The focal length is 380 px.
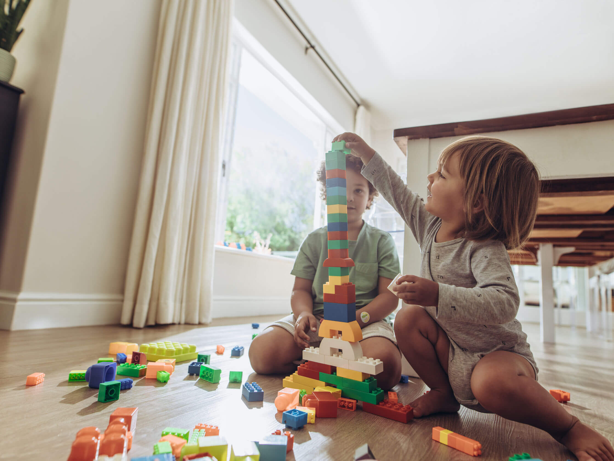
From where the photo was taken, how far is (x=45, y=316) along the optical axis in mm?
1561

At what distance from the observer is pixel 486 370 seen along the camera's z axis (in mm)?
667

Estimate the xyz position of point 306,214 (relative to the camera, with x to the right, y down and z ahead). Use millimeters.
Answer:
(-2, -185, 4260)

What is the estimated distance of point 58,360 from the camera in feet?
3.32

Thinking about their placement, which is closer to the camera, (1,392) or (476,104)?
(1,392)

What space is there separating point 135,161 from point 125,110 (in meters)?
0.24

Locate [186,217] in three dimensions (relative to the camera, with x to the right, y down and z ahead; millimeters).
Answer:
(-641, -70, 2033)

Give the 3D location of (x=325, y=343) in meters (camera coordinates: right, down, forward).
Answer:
(0.04, 0.24, 0.81)

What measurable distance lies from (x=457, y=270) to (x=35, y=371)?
3.20ft

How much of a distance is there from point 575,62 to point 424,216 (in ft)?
12.4

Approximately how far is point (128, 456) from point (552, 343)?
2.45 metres

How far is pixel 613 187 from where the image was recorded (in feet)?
3.63

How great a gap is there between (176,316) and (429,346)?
1499mm

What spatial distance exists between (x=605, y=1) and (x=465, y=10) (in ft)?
3.25

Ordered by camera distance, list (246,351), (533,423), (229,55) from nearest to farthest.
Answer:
(533,423)
(246,351)
(229,55)

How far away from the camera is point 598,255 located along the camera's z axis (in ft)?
8.45

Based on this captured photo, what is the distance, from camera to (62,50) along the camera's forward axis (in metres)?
1.60

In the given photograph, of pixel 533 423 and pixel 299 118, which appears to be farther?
pixel 299 118

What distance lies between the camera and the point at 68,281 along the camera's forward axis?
166 cm

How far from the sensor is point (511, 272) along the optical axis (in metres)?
0.71

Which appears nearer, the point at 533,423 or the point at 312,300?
the point at 533,423

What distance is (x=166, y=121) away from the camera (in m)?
1.93

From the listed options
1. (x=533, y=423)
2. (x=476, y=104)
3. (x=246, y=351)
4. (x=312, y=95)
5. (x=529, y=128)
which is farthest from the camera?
(x=476, y=104)
